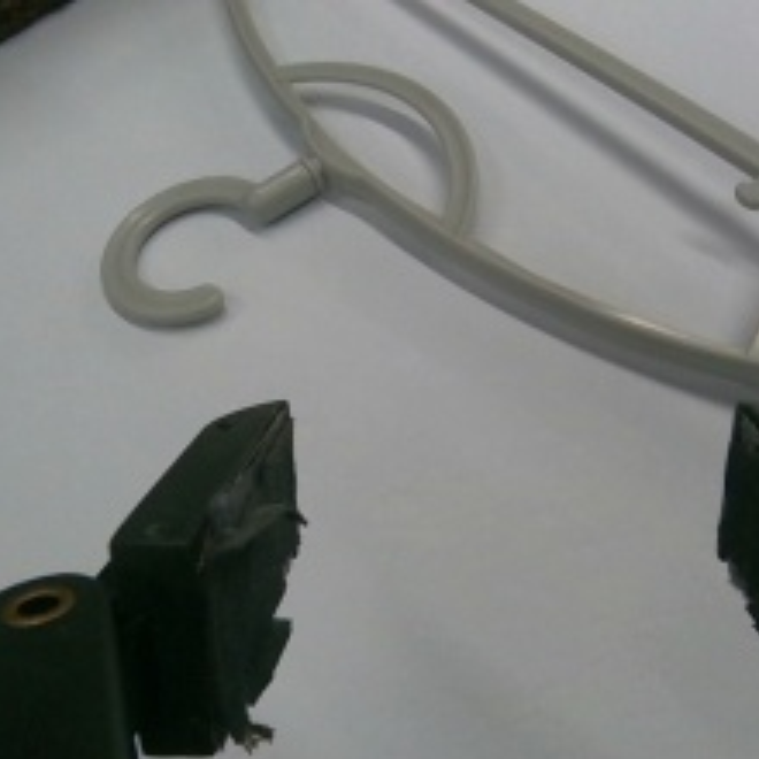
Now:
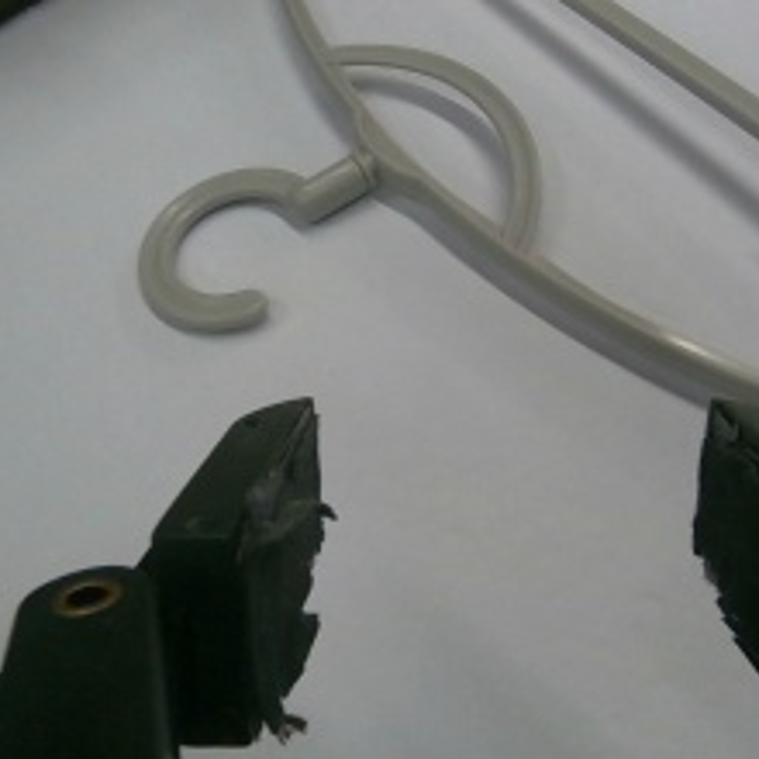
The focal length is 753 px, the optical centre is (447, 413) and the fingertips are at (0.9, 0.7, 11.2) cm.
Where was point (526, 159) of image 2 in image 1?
[463, 157]
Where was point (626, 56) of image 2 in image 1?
[555, 63]
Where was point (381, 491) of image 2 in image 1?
[351, 486]
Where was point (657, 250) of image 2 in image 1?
[587, 232]
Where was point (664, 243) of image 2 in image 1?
[593, 226]
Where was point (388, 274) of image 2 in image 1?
[338, 267]
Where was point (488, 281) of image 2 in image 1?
[432, 269]
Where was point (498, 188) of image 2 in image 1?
[438, 184]
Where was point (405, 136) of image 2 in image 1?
[350, 141]
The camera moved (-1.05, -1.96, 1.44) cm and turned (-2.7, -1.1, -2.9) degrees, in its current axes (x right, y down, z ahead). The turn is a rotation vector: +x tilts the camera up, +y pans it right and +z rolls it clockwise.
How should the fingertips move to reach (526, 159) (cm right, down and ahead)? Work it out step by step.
Same point in image 1: (463, 157)
Lens distortion: small
With the camera's turn undone = (463, 157) rotated by (2.7, 1.1, 2.9) degrees = (492, 118)
Parallax in y = 118 - 159 = -41 px
Pixels from centre = 118 - 413 = -295 px
Depth = (focal length · move down - pixels from centre · move ahead) / parallax = (753 · (-1.96) - (-295) · 1.44) / (-41) = (-1475.88 - (-424.8)) / (-41) = -1051.08 / (-41) = 25.6 cm
Right of the camera = (x - centre x) · depth / focal length = (526 - 447) · 25.6 / 753 = 2.7 cm
Down from the camera = (y - centre y) · depth / focal length = (159 - 413) · 25.6 / 753 = -8.6 cm
From the fingertips = (right, down, depth) - fingertips = (2.7, -8.6, 25.6) - (0.9, 0.7, 11.2) = (1.8, -9.3, 14.4) cm
Between the fingers? no
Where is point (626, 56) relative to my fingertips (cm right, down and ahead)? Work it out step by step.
Same point in image 1: (555, 63)
Lens distortion: small
With the camera's turn undone = (555, 63) rotated by (2.7, 1.1, 2.9) degrees = (591, 24)
Parallax in x = 591 - 626 = -35 px
Pixels from centre = 591 - 447 = 144 px
Depth = (focal length · move right - pixels from centre · move ahead) / parallax = (753 · (-1.05) - 144 · 1.44) / (-35) = (-790.65 - 207.36) / (-35) = -998.01 / (-35) = 28.5 cm
Right of the camera = (x - centre x) · depth / focal length = (626 - 447) · 28.5 / 753 = 6.8 cm
Down from the camera = (y - centre y) · depth / focal length = (56 - 413) · 28.5 / 753 = -13.5 cm
From the fingertips = (right, down, depth) - fingertips = (6.8, -13.5, 28.5) - (0.9, 0.7, 11.2) = (5.9, -14.2, 17.3) cm
Between the fingers? no
